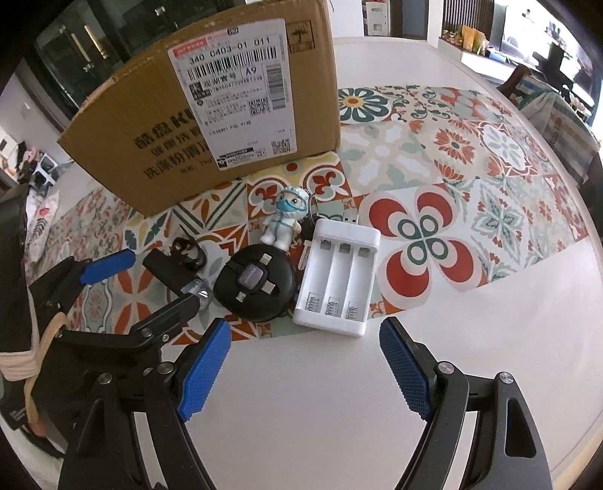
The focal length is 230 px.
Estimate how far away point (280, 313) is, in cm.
14.9
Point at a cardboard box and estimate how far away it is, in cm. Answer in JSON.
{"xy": [135, 135], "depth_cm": 12.7}
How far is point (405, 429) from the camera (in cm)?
12.0
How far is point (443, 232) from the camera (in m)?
0.166
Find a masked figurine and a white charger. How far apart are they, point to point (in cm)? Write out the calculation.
Masked figurine: at (292, 199), depth ≈ 16.8 cm
White charger: at (334, 300), depth ≈ 15.1 cm
Offset across the image ≈ 7.6 cm
Depth offset = 16.8 − 15.1 = 1.7 cm
Total distance = √(offset across the image² + depth offset²) = √(7.6² + 1.7²) = 7.8 cm
